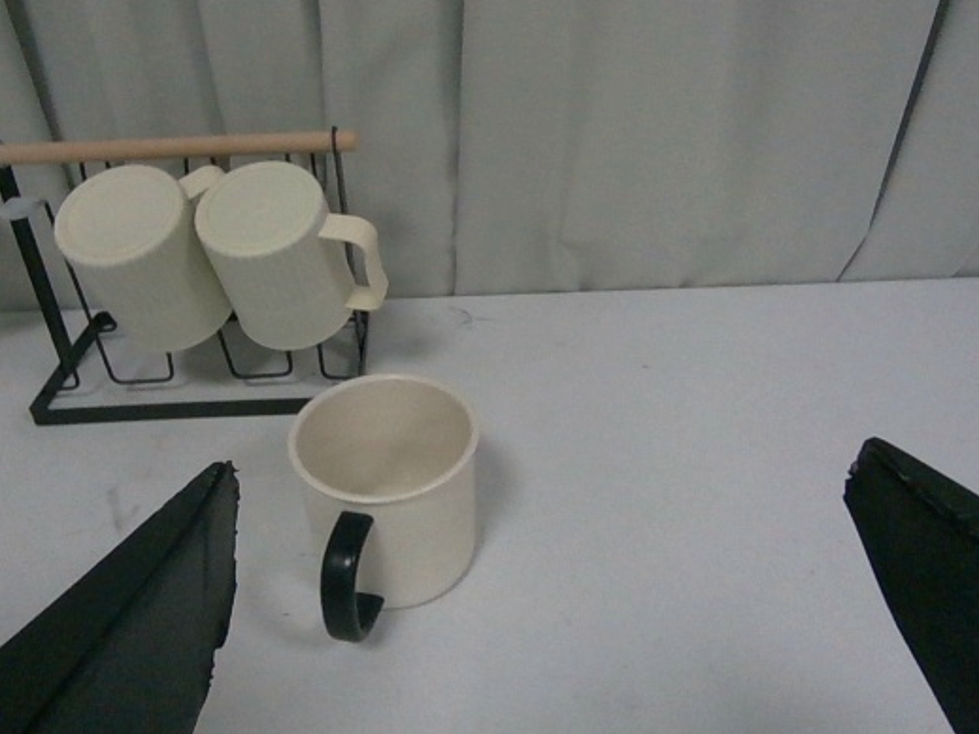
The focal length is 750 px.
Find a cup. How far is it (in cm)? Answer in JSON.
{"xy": [381, 448], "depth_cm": 43.2}
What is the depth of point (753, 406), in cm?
51.0
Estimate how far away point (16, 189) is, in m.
0.466
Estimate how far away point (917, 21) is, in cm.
50.2
